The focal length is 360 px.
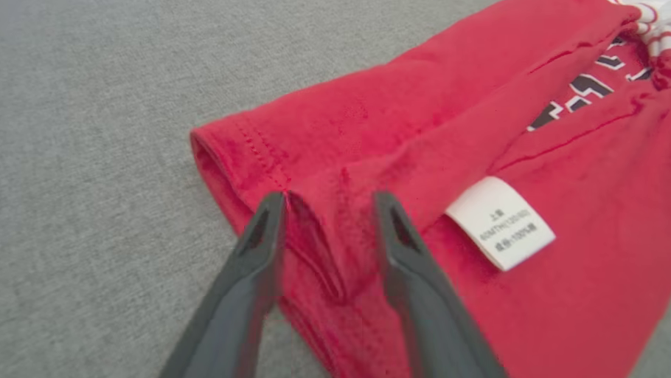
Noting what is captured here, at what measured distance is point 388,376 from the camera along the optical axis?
0.10 meters

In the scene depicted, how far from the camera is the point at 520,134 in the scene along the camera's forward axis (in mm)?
169

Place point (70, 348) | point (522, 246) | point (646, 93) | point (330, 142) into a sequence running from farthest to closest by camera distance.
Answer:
1. point (646, 93)
2. point (330, 142)
3. point (522, 246)
4. point (70, 348)

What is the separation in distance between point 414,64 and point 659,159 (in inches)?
5.21

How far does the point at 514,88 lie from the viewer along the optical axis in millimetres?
180

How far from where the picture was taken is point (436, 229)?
13.0 centimetres

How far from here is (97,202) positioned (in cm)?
12.0

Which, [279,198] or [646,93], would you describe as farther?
[646,93]

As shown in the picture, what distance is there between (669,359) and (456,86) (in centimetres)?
13.9

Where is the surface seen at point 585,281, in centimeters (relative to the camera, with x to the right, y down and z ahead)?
(9.2, 3.4, 13.1)

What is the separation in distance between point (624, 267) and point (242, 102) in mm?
172

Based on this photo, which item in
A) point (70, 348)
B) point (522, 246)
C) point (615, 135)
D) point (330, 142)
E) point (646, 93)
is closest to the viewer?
point (70, 348)

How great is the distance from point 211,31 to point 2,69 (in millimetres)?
97

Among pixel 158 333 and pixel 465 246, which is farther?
pixel 465 246

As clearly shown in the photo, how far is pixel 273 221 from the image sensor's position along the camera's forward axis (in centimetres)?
9.4

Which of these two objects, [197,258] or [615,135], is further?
[615,135]

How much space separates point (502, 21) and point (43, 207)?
25.8 centimetres

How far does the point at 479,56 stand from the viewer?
0.20 meters

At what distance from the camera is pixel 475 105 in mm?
172

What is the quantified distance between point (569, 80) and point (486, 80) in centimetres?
5.4

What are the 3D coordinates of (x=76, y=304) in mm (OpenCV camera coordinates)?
(-72, 32, 100)

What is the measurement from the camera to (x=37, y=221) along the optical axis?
113 mm

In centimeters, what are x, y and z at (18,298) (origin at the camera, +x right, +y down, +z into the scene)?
(-8.8, 3.1, 9.8)
